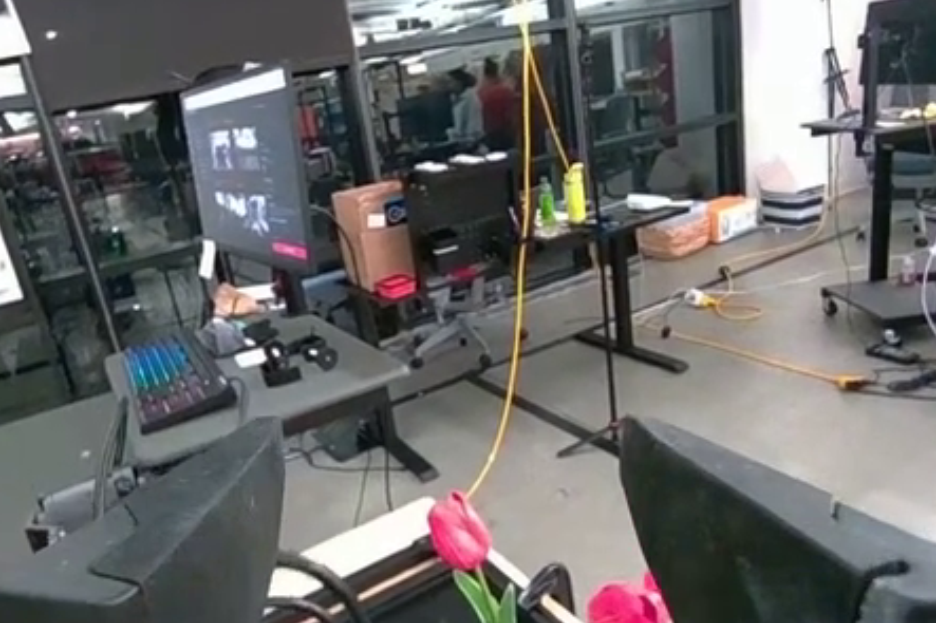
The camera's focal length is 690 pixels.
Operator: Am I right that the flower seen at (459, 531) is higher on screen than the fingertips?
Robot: No.
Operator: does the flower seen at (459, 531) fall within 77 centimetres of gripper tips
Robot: Yes.
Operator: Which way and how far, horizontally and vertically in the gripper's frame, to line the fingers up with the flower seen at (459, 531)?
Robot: Right: 2.4 centimetres, down: 22.1 centimetres.
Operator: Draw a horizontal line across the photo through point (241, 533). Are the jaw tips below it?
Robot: No.
